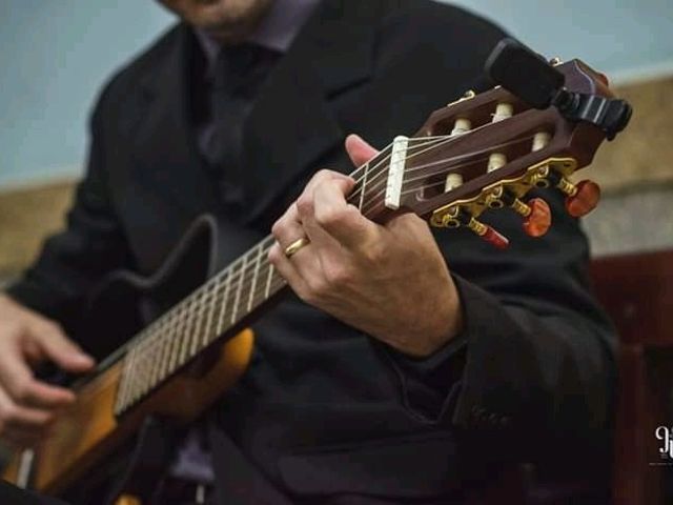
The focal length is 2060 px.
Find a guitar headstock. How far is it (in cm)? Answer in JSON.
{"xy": [508, 146], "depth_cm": 149.0}
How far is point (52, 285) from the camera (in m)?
2.311
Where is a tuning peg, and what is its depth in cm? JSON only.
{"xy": [488, 234], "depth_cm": 152.1}
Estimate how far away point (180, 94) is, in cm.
209.4
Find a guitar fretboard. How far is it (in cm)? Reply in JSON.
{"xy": [228, 298], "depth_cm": 177.9}
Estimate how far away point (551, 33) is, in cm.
184.4
